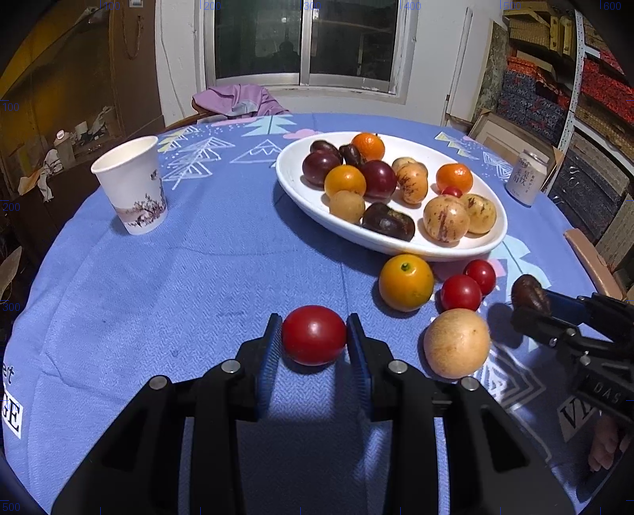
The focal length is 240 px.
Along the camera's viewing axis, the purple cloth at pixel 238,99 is 82 centimetres out.
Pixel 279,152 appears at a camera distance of 33 centimetres.
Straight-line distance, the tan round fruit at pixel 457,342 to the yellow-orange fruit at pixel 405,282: 5 centimetres.
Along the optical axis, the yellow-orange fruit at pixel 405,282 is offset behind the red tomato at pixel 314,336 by 3 centimetres.
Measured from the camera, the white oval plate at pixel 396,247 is 15 centimetres away.
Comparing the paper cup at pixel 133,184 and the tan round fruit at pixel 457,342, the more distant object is the paper cup.
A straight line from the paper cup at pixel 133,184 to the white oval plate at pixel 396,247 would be 22 centimetres long.
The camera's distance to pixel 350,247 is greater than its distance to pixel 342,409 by 9 centimetres.
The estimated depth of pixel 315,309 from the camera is 12 centimetres.
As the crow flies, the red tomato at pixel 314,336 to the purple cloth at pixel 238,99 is 106 centimetres.
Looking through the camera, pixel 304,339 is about 11 centimetres away.
